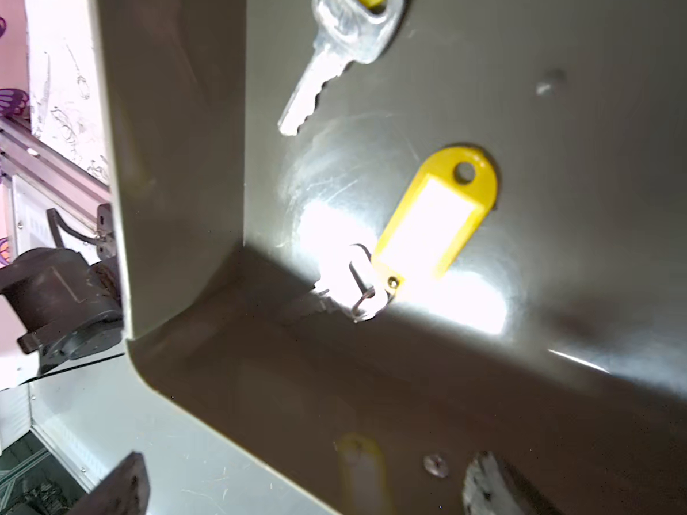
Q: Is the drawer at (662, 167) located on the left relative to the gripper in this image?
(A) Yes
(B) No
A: (B)
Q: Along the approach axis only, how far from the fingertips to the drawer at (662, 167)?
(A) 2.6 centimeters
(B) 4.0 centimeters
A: (A)
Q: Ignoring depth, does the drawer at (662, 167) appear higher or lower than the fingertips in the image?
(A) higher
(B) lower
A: (A)
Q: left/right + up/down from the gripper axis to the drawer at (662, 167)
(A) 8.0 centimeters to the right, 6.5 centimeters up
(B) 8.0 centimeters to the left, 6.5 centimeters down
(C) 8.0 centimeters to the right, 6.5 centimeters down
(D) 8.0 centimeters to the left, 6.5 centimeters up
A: (A)
